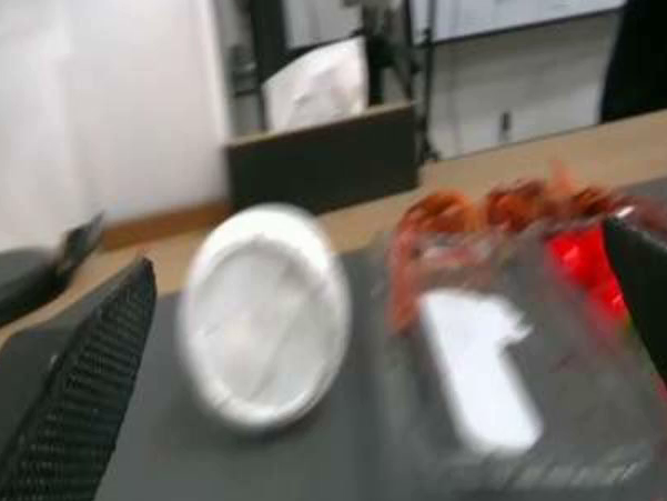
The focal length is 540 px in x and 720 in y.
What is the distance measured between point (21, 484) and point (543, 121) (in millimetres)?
3108

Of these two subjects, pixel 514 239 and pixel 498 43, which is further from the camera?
pixel 498 43

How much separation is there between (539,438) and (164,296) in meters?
0.354

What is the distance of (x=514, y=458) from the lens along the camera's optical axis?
0.221 meters

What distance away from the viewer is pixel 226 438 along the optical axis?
0.984 ft

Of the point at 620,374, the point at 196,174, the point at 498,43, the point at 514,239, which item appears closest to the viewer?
the point at 620,374

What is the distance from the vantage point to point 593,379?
25.4 centimetres

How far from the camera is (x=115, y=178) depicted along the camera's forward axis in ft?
2.157

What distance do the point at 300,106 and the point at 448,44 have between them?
2.214 meters

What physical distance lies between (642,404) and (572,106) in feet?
9.806

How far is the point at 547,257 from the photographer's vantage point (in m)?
0.352

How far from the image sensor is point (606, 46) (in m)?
2.840

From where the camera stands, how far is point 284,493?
0.257 m

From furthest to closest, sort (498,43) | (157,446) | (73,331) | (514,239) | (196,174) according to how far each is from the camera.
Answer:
(498,43)
(196,174)
(514,239)
(157,446)
(73,331)

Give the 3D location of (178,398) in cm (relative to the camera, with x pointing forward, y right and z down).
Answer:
(34.3, -9.8, 6.9)

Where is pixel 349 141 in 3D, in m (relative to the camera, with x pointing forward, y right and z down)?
(0.626, 0.018, -0.096)

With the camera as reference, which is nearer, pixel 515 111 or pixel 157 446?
pixel 157 446

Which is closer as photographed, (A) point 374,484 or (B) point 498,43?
(A) point 374,484

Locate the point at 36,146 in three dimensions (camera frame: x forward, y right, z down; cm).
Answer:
(66.0, -36.9, -9.7)

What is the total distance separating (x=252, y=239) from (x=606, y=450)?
0.564ft

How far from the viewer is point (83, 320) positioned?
9.4cm

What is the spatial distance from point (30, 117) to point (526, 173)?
608mm

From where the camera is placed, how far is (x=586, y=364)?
26.4 cm
